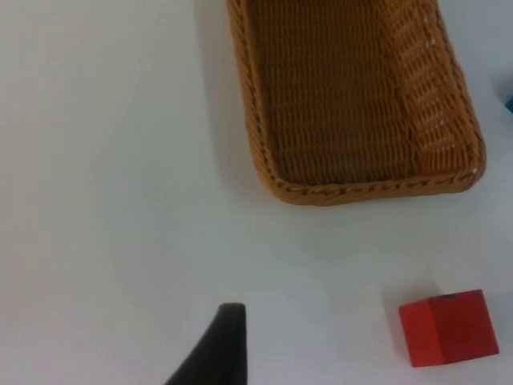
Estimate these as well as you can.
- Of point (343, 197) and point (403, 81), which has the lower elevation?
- Point (403, 81).
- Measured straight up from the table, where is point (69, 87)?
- Roughly 0.0 cm.
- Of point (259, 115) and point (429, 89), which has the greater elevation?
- Point (259, 115).
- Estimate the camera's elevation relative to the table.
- Roughly 39.4 cm.
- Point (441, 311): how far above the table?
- Roughly 4.9 cm.
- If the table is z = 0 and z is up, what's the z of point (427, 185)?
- Roughly 6.6 cm.
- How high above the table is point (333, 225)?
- Roughly 0.0 cm.
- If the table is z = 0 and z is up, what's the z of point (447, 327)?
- Roughly 4.9 cm.
